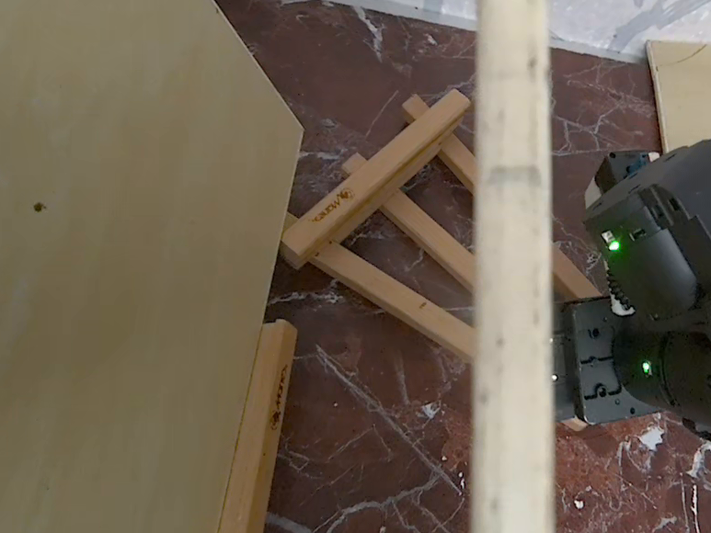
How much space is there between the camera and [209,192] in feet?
1.24

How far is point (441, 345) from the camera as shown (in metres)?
0.47

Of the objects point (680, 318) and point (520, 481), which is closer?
point (520, 481)

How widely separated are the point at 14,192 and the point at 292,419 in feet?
0.76

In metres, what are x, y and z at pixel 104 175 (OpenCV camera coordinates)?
(-0.106, -0.039, 0.311)

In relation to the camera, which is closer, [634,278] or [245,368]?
[634,278]

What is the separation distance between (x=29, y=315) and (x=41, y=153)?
60mm

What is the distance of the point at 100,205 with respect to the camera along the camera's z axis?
30.9 centimetres

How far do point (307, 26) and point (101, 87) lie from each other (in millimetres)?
317

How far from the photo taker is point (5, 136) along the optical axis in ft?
0.88

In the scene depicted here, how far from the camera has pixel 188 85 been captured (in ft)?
1.20

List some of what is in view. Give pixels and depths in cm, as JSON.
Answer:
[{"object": "wood strip", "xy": [246, 528], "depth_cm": 36.8}]

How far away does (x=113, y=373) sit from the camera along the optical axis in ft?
1.02

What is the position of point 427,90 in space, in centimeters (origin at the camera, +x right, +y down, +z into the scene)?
(7.0, -15.3, 56.8)

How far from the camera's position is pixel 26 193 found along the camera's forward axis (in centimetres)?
27.5

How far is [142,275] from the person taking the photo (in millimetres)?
328

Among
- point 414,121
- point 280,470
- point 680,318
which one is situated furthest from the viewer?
point 414,121

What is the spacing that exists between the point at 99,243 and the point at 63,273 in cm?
2.2
